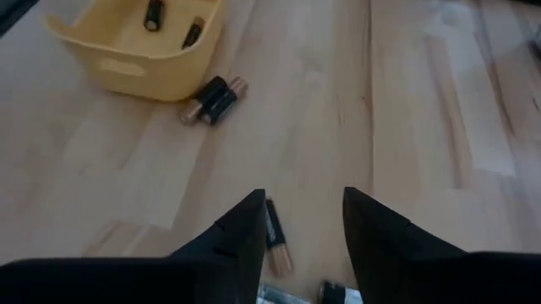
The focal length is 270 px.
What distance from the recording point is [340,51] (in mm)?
286

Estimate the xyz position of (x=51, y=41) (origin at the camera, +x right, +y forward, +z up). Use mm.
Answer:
(-196, 240, 98)

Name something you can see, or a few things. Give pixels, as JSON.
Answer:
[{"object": "yellow tray", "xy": [144, 51]}]

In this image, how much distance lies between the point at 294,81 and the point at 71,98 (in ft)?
0.610

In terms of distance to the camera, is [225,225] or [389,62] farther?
[389,62]

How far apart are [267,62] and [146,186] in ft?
0.513

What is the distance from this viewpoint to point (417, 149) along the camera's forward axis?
24.0cm

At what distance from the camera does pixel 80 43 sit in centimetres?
17.3

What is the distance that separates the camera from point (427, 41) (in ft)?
1.039

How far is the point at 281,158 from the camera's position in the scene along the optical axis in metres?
0.217

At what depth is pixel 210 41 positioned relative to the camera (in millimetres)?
225

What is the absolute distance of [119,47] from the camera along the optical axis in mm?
243

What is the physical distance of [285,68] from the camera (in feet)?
0.866

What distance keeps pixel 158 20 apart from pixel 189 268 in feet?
0.926

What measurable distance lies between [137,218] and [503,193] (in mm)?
288

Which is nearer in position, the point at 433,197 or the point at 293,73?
the point at 433,197

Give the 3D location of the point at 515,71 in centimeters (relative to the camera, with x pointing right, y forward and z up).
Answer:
(27.8, 31.4, 9.4)

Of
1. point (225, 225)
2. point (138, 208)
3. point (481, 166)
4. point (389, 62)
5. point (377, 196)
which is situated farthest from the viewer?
point (389, 62)
